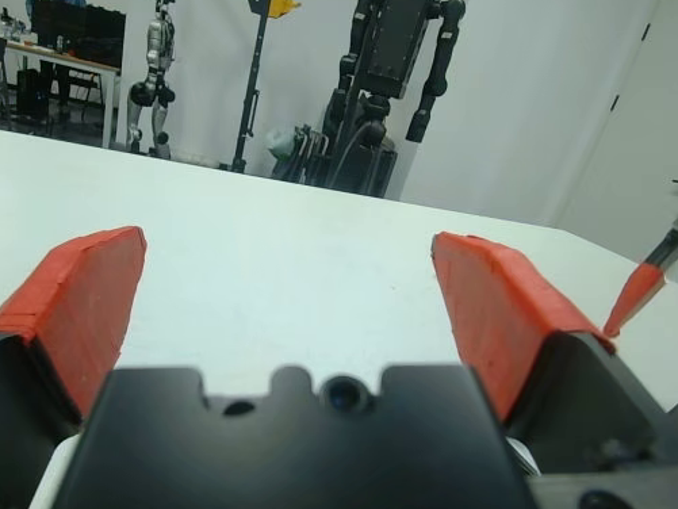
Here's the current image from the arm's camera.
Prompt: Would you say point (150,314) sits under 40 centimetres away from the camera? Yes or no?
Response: yes

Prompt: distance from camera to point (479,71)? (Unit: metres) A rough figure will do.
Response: 2.75 metres

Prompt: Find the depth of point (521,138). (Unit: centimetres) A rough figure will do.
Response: 292 centimetres

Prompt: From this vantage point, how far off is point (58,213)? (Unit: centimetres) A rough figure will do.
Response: 32 centimetres

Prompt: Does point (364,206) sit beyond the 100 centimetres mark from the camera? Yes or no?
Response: no

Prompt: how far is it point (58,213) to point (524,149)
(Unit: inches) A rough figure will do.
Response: 122 inches

